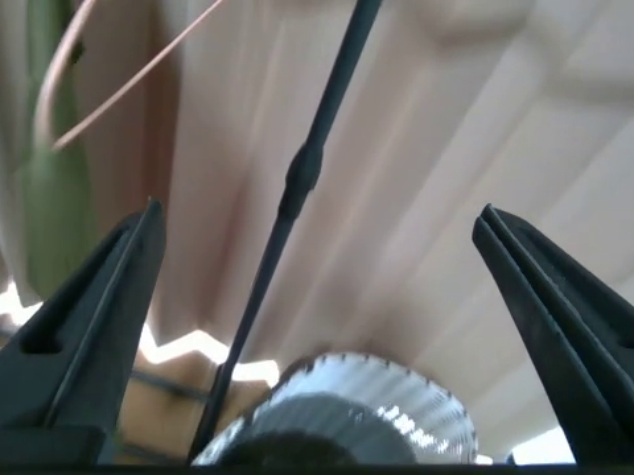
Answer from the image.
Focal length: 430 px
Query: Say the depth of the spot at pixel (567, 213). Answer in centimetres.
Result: 64.4 cm.
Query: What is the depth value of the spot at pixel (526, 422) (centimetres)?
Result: 99.9 cm.
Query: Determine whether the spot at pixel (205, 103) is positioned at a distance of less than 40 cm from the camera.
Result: Nope.
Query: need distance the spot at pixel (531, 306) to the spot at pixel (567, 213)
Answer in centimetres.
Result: 58.7 cm.
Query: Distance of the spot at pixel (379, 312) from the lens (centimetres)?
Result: 88.0 cm.
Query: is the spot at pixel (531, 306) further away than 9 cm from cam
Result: Yep.
